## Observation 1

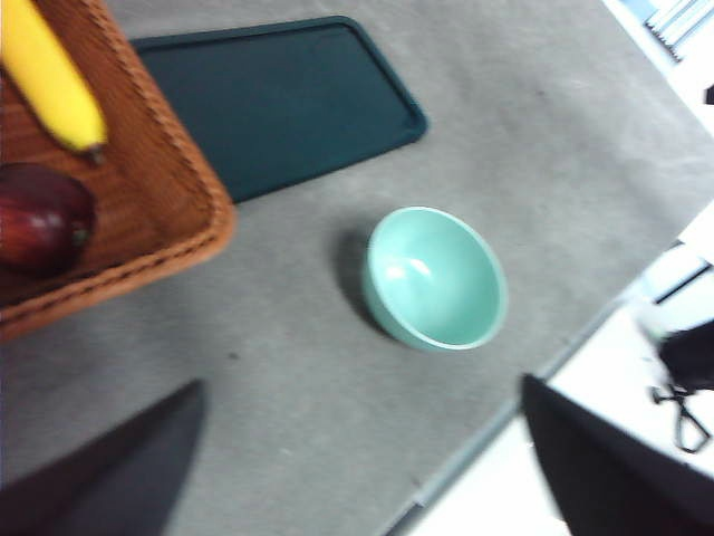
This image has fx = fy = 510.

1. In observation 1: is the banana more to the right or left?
Left.
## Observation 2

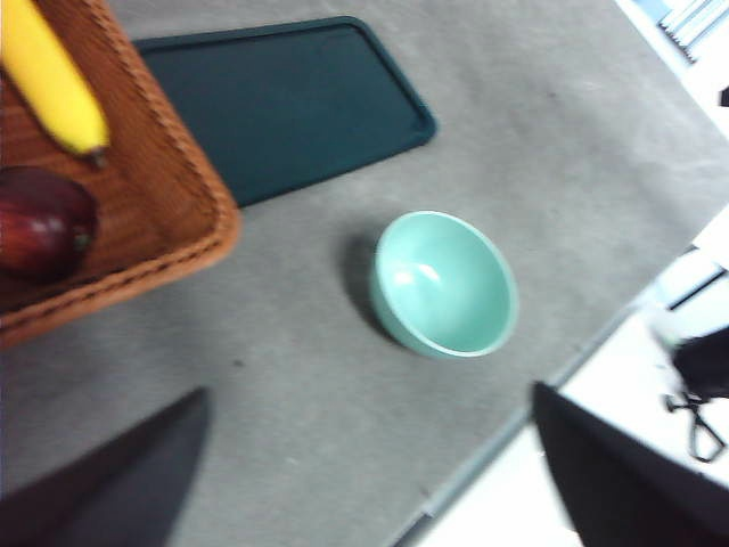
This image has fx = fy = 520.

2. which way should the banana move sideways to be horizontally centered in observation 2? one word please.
Right.
